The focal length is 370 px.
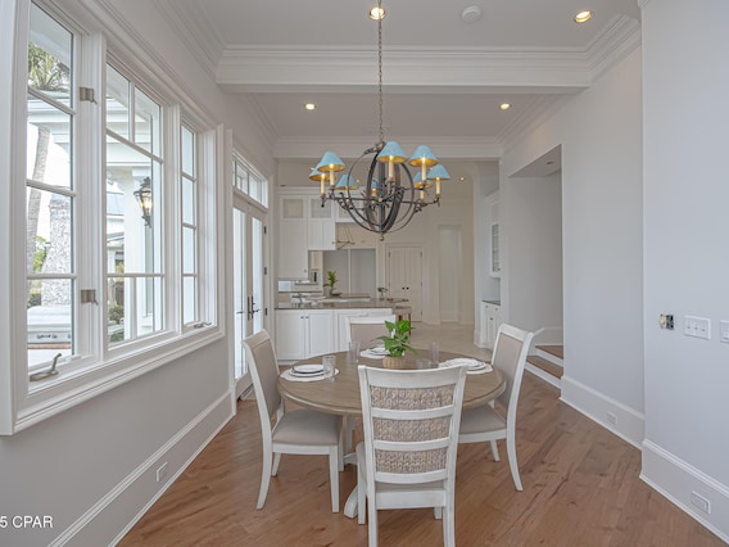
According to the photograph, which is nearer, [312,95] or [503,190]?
[312,95]

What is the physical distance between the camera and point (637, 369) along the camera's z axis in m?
2.82

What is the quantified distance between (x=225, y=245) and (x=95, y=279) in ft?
5.19

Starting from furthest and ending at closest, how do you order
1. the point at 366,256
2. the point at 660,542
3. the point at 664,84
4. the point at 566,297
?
the point at 366,256 → the point at 566,297 → the point at 664,84 → the point at 660,542

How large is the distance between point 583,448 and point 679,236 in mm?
1661

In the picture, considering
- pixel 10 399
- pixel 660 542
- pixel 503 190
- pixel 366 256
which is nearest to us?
pixel 10 399

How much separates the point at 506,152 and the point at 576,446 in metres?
3.90

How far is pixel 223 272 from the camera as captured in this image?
130 inches

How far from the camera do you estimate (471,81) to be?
3.18m

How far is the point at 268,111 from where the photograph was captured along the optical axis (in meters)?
4.31

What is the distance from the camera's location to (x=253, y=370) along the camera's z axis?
6.71 feet

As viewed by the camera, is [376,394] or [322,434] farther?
[322,434]

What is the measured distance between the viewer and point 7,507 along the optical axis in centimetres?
131

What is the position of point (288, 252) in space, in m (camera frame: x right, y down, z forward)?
(-1.20, -0.33, 5.85)

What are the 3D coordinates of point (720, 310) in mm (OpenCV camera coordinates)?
(1791, 184, 1830)

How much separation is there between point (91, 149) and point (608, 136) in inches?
143

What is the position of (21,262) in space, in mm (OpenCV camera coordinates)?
(-1230, -39, 1349)

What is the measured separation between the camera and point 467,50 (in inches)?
123

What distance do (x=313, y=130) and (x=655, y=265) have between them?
13.5 feet

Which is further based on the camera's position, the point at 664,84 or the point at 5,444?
the point at 664,84

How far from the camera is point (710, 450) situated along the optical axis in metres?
1.89

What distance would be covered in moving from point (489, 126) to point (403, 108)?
1.33 metres

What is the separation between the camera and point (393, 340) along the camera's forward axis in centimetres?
216
